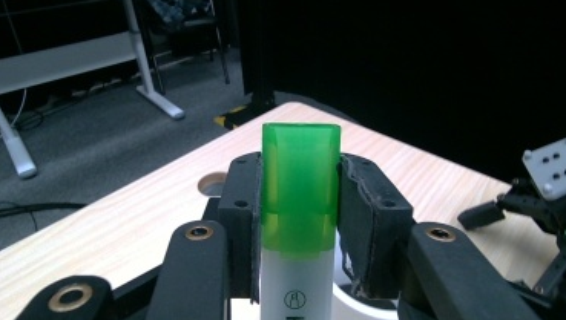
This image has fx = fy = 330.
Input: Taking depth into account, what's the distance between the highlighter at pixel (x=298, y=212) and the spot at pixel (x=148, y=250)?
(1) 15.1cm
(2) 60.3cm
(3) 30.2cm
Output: 3
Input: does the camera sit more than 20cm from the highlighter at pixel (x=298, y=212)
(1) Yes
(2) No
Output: 2
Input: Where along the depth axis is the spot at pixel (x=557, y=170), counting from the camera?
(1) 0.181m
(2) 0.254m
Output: 2
